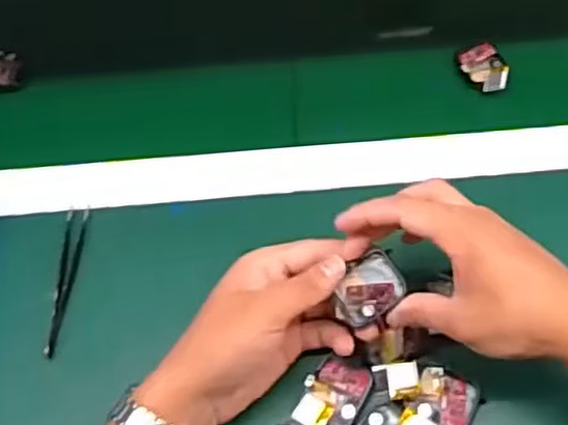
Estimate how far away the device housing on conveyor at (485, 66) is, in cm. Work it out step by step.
Edges: (456, 67), (509, 67)
True span across the view ~ 4.5 cm
Span in pixels = 509 - 456 = 53 px
Focal length ~ 710 px
Depth = focal length * true span / span in pixels = 710 * 4.5 / 53 = 60.3 cm
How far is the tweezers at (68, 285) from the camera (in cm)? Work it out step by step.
Edges: (80, 210), (47, 360)
True span across the view ~ 11.0 cm
Span in pixels = sqrt((80 - 47)**2 + (360 - 210)**2) = 154 px
Depth = focal length * true span / span in pixels = 710 * 11.0 / 154 = 50.7 cm
